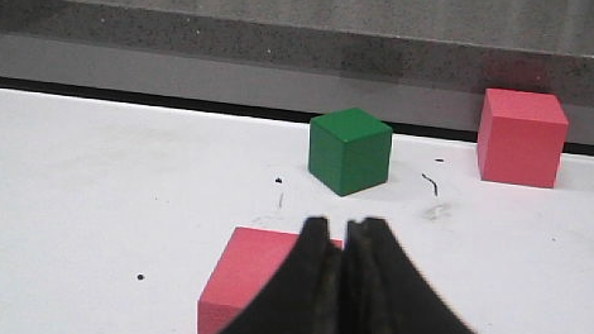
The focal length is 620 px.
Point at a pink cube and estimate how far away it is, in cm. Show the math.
Position in the image: (523, 124)
Edges: (516, 182), (528, 92)
Size in the image = √((528 - 516)² + (182 - 92)²) = 91 px
Actual size ≈ 7.9 cm
Distance = focal length × actual size / size in the image = 620 × 7.9 / 91 = 53.8 cm
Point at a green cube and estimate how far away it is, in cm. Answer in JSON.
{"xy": [349, 142], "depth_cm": 46.4}
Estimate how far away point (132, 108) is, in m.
0.59
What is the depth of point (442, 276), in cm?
40.5
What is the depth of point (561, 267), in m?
0.42
